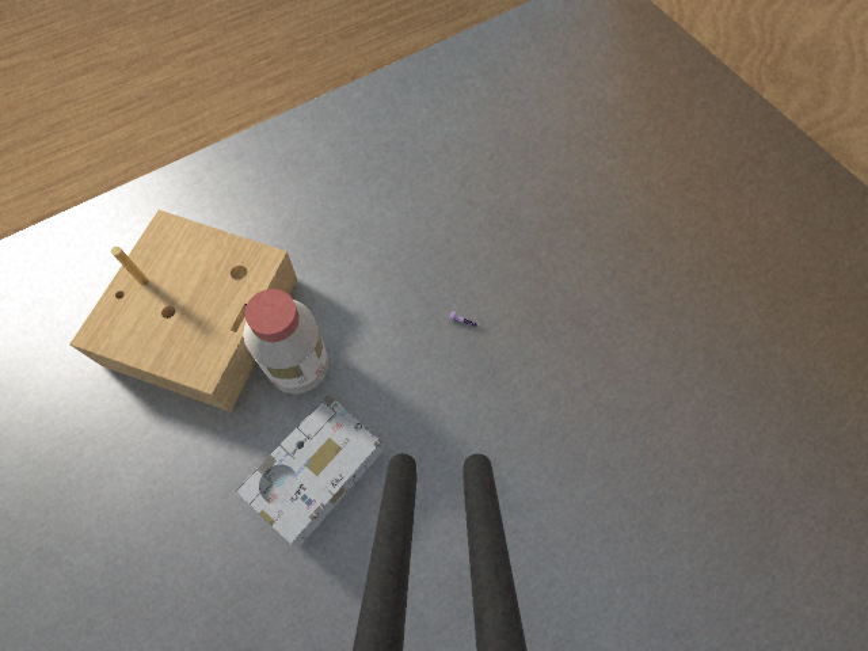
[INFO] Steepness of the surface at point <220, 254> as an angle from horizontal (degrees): 0°
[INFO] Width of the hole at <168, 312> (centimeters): 0.9cm
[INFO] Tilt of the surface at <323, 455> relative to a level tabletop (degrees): 0°
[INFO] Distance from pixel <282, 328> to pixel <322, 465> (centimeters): 9.6cm
